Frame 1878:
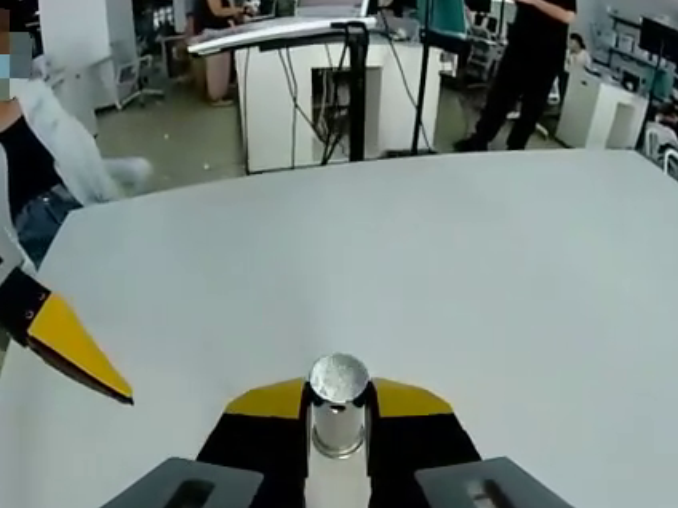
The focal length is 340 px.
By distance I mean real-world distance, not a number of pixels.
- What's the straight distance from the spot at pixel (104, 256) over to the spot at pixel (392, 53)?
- About 1816 mm
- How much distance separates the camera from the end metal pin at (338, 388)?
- About 111 mm
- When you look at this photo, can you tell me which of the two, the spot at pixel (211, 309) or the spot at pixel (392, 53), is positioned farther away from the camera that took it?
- The spot at pixel (392, 53)
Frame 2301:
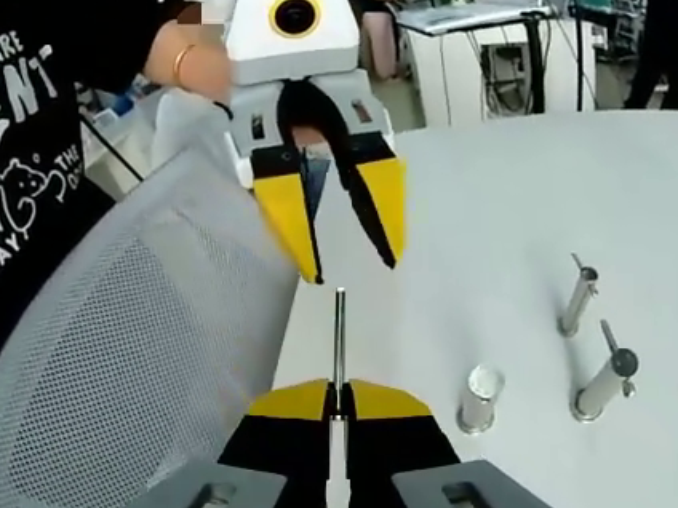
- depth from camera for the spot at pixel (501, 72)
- About 2248 mm
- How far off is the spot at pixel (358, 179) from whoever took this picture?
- About 148 mm
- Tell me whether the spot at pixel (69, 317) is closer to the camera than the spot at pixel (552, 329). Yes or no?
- Yes
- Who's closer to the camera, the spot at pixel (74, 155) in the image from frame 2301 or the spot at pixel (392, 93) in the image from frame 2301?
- The spot at pixel (74, 155) in the image from frame 2301
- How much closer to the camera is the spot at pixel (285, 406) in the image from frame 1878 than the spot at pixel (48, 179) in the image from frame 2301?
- 99 mm
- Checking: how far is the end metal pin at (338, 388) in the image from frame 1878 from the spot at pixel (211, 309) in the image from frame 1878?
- About 160 mm
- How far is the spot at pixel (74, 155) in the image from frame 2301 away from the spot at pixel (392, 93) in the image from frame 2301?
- About 3245 mm
